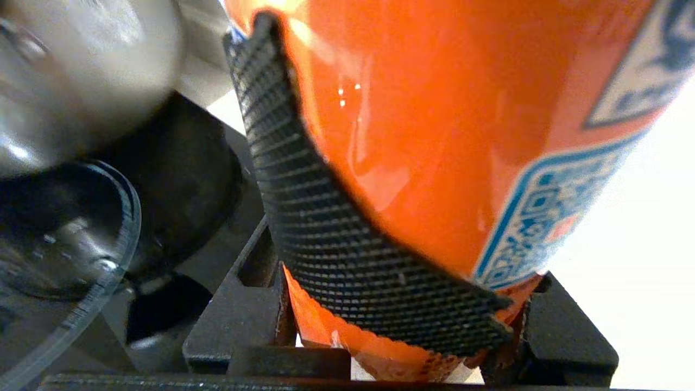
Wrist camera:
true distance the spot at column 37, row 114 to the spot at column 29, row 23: 5.5 cm
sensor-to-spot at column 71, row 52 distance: 21.0 cm
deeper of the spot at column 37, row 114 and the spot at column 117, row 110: the spot at column 117, row 110
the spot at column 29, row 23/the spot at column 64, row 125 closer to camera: the spot at column 29, row 23
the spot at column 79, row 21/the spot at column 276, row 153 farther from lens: the spot at column 79, row 21
